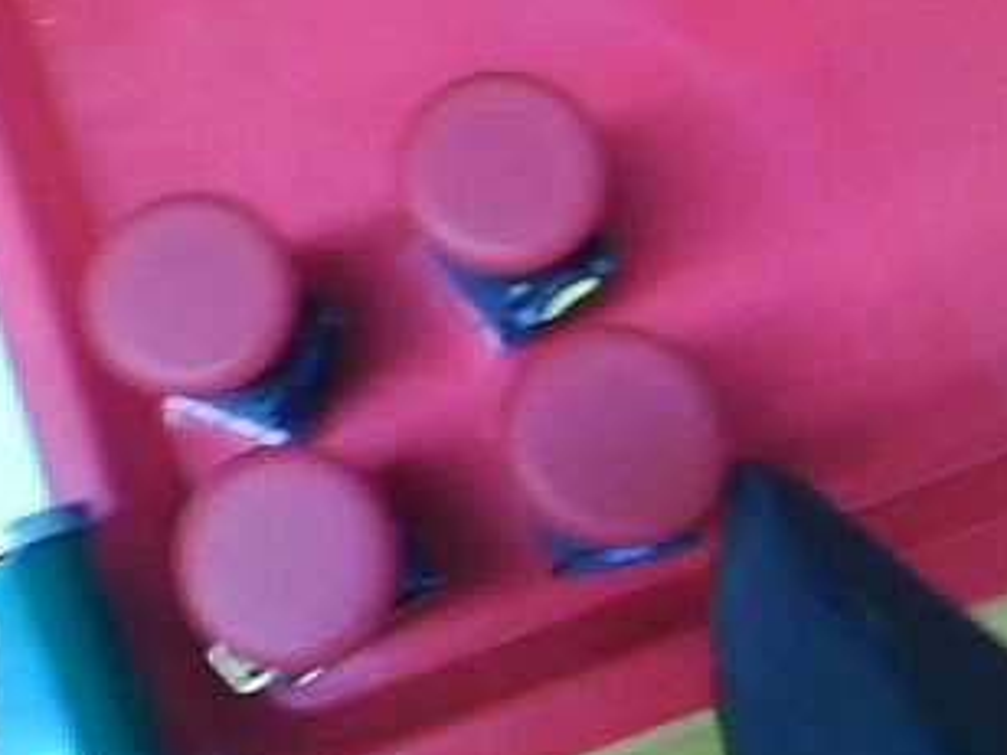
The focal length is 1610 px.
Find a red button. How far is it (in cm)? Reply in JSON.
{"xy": [194, 285], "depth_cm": 28.5}
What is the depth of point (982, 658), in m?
0.086
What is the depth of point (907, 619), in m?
0.090
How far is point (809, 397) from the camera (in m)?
0.342
